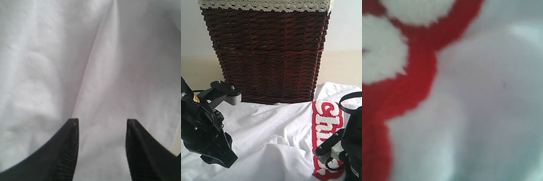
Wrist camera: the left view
### relative position of the white T-shirt at (38, 76) wrt fingertips in gripper coords
Reply in plain English.
Your fingertips get to the white T-shirt at (38, 76) if you move the hand 6.9 cm to the left, 0.9 cm up and 8.6 cm forward.

